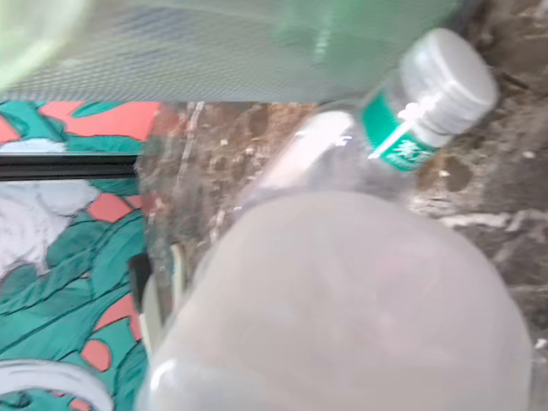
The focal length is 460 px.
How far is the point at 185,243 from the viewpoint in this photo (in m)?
0.595

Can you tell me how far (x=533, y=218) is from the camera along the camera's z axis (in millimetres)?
180

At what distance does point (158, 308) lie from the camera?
59.2 centimetres

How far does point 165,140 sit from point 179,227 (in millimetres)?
122

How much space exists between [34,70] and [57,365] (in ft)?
2.195

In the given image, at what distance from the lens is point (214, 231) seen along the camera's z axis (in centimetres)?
50.4

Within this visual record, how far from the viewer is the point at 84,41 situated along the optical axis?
0.143 meters

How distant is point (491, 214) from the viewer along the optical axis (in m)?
0.197

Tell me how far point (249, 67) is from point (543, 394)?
0.562 ft

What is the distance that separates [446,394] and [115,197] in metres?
0.834

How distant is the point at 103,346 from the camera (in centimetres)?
74.6

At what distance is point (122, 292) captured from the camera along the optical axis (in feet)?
2.583

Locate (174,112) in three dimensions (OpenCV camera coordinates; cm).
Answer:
(-12.8, -11.7, 62.2)

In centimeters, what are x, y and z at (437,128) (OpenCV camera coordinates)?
(6.7, -2.9, 17.8)

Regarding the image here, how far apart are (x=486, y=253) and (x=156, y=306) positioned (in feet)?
1.520

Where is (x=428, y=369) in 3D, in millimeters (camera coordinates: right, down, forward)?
(23, 22, 68)

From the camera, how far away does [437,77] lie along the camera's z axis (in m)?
0.172
